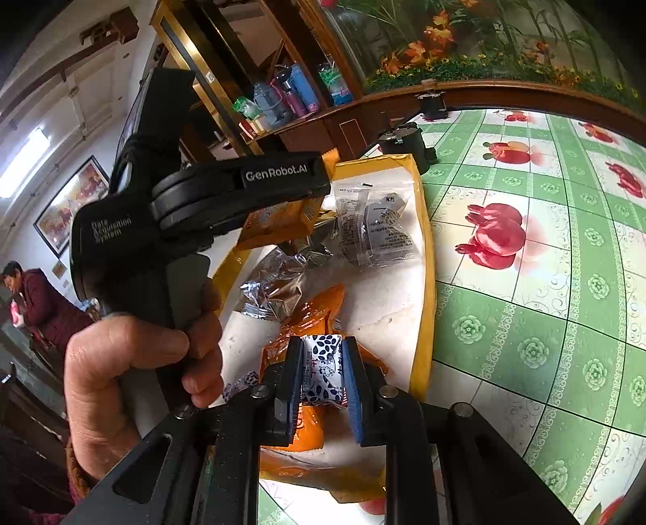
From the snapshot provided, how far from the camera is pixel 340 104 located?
1170 mm

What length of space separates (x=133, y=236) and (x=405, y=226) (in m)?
0.186

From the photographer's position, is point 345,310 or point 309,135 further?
point 309,135

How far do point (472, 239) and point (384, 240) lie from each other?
0.267ft

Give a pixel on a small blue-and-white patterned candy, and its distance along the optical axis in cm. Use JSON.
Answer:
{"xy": [323, 372], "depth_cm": 10.8}

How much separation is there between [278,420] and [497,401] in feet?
0.392

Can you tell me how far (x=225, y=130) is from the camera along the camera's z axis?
6.112 ft

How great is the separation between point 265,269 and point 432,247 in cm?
14.6

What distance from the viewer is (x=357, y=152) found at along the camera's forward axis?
4.401 ft

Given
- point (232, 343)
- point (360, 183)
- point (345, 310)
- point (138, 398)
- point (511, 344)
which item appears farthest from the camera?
point (360, 183)

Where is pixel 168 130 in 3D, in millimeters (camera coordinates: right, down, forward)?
(-68, -67, 82)

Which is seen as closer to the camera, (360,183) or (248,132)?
(360,183)

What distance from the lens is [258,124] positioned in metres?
1.573

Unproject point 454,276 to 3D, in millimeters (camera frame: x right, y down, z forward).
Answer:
(102, -2, 169)

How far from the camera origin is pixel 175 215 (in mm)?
75

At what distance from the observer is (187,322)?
10.9 centimetres

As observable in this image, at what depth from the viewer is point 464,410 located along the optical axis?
6.2cm

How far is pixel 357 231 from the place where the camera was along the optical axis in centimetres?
19.3
